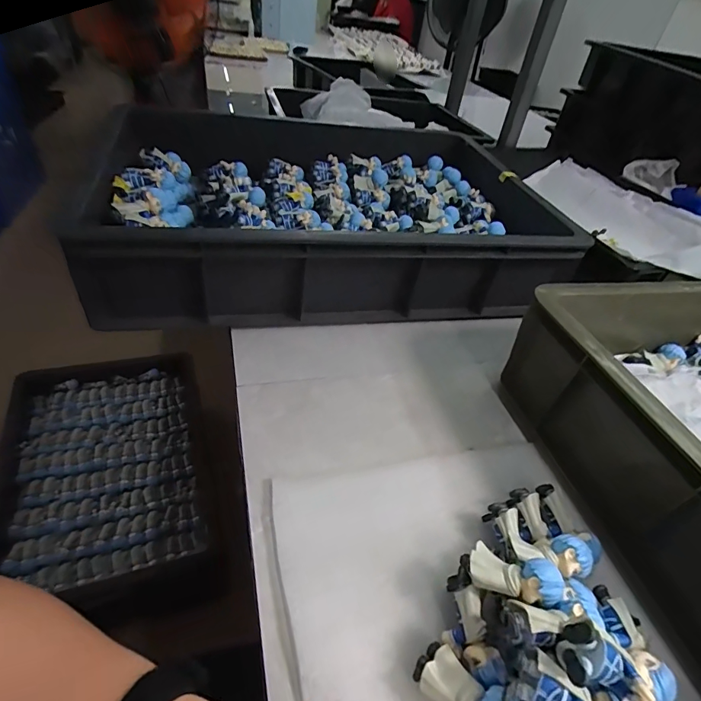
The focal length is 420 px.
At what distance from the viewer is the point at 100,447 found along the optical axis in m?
0.972

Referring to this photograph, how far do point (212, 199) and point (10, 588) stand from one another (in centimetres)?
47.9

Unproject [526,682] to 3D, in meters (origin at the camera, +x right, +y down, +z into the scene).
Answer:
(0.096, 0.182, 0.233)

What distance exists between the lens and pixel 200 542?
2.743ft

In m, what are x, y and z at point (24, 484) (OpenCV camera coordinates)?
(-0.682, 0.281, 0.888)

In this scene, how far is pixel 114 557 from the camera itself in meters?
0.811

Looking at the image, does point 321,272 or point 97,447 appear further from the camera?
point 97,447

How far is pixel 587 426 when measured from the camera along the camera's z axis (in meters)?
0.391

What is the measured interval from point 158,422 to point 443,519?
88.7 centimetres

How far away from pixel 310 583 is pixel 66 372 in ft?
3.465

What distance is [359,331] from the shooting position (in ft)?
1.709

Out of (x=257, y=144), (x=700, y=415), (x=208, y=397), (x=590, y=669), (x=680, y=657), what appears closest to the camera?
(x=590, y=669)

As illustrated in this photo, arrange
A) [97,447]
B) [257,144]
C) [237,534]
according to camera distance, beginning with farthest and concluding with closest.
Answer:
[97,447] → [237,534] → [257,144]

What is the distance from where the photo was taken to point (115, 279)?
412mm

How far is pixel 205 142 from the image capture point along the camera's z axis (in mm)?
717

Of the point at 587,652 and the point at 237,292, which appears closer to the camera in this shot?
the point at 587,652

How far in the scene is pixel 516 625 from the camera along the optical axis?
0.793 feet

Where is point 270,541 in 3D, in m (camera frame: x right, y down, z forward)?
(-0.061, 0.146, 0.324)

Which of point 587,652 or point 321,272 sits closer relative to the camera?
point 587,652

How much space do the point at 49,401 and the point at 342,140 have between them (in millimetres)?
941

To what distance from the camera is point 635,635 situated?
26.5cm

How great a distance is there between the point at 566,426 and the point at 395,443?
162mm

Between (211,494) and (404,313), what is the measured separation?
64.1 centimetres
